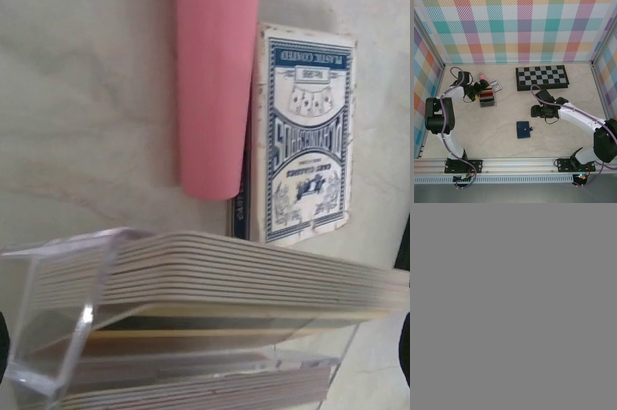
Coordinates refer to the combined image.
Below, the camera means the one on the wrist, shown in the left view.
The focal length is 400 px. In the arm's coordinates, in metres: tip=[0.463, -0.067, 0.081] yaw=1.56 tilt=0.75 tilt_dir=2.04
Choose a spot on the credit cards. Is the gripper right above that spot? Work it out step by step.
Credit cards: pixel (217, 269)
Spot straight below the gripper: (92, 266)
Offset right in the picture ≈ -0.011 m, ignoring height (the point only appears right of the landing spot because of the viewpoint)
Offset up in the picture ≈ 0.023 m
Picture right, in the arm's axes = (cos(yaw), sin(yaw)) = (cos(1.56), sin(1.56)) = (0.011, 1.000)
Picture up, in the arm's axes = (-sin(yaw), cos(yaw)) = (-1.000, 0.011)
Move = offset right * picture right + offset up * picture up = -0.011 * (0.011, 1.000) + 0.023 * (-1.000, 0.011) = (-0.023, -0.011) m
Target = tip + move = (0.463, -0.067) + (-0.023, -0.011) = (0.440, -0.078) m
Length of the move = sqrt((-0.023)^2 + (-0.011)^2) = 0.025 m
Lined up (within 0.02 m)? 0.025 >= 0.02, so no
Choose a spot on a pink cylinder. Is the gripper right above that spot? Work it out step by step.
Pink cylinder: pixel (217, 60)
Spot straight below the gripper: (92, 266)
Offset right in the picture ≈ 0.033 m
Offset up in the picture ≈ 0.069 m
Picture right, in the arm's axes = (cos(yaw), sin(yaw)) = (cos(1.56), sin(1.56)) = (0.011, 1.000)
Picture up, in the arm's axes = (-sin(yaw), cos(yaw)) = (-1.000, 0.011)
Move = offset right * picture right + offset up * picture up = 0.033 * (0.011, 1.000) + 0.069 * (-1.000, 0.011) = (-0.069, 0.034) m
Target = tip + move = (0.463, -0.067) + (-0.069, 0.034) = (0.394, -0.033) m
Length of the move = sqrt((-0.069)^2 + 0.034^2) = 0.077 m
Lined up (within 0.02 m)? 0.077 >= 0.02, so no
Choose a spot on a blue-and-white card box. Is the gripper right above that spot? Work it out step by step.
Blue-and-white card box: pixel (308, 136)
Spot straight below the gripper: (92, 266)
Offset right in the picture ≈ 0.090 m
Offset up in the picture ≈ 0.044 m
Picture right, in the arm's axes = (cos(yaw), sin(yaw)) = (cos(1.56), sin(1.56)) = (0.011, 1.000)
Picture up, in the arm's axes = (-sin(yaw), cos(yaw)) = (-1.000, 0.011)
Move = offset right * picture right + offset up * picture up = 0.090 * (0.011, 1.000) + 0.044 * (-1.000, 0.011) = (-0.043, 0.090) m
Target = tip + move = (0.463, -0.067) + (-0.043, 0.090) = (0.420, 0.023) m
Length of the move = sqrt((-0.043)^2 + 0.090^2) = 0.100 m
Lined up (within 0.02 m)? 0.100 >= 0.02, so no
